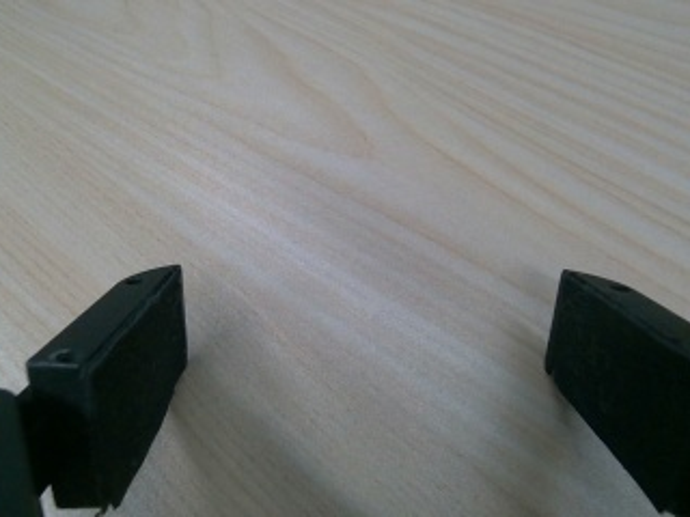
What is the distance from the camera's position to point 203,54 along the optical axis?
0.151 meters

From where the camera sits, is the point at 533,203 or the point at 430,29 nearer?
the point at 533,203

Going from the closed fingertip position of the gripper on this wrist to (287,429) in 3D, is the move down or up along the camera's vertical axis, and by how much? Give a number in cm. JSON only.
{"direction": "down", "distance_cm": 3.0}

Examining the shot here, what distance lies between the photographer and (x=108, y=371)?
0.060 meters

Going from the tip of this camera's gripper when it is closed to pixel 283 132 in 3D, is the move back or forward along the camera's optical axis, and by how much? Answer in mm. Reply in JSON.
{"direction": "forward", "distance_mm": 24}

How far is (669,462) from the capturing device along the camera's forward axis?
65 millimetres

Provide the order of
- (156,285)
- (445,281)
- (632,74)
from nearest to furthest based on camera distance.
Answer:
(156,285), (445,281), (632,74)

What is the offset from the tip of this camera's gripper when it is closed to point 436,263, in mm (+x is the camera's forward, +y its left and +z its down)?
(6, -20, -5)

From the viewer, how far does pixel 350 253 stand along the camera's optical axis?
0.119m

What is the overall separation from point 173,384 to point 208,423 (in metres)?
0.012

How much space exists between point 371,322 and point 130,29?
13.1 centimetres

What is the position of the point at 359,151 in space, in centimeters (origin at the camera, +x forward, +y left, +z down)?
(13.4, -0.4, -3.0)

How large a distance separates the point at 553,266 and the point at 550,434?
0.135 feet

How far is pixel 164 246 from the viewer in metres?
0.117

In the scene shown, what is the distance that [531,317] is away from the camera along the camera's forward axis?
11.3cm

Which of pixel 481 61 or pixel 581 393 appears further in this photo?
pixel 481 61

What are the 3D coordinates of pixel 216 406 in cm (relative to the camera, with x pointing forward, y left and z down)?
(10.0, 2.8, 3.2)

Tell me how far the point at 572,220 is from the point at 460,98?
0.166 feet

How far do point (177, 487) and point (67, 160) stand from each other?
0.308 ft

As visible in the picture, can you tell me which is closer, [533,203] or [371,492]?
[371,492]

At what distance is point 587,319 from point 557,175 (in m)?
0.065

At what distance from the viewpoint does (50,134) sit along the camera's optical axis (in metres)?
0.132

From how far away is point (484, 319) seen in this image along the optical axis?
0.113 metres

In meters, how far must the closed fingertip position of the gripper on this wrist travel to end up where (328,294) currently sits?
0.007

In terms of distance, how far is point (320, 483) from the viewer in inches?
3.70

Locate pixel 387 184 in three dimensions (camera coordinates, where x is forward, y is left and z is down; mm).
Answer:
(129, -11, -20)

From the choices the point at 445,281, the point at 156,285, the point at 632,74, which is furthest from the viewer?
the point at 632,74
